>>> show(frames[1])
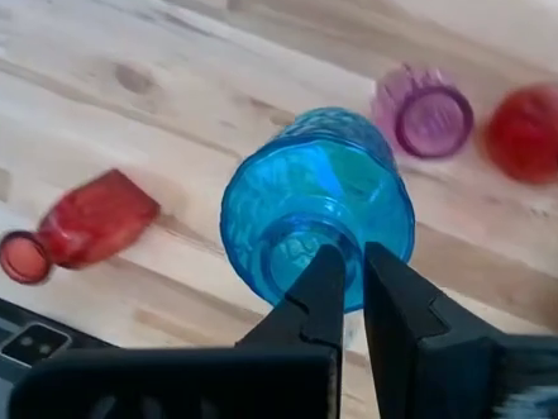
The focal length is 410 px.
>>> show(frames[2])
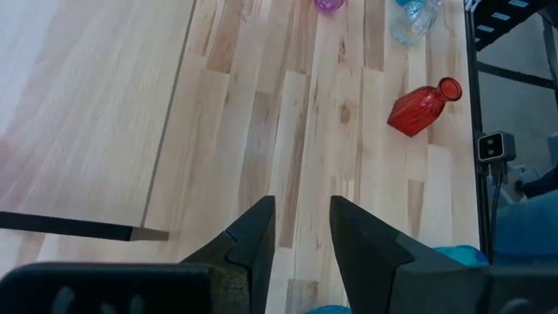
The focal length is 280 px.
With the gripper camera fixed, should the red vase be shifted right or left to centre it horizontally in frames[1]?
Right.

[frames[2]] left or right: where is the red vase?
Right.

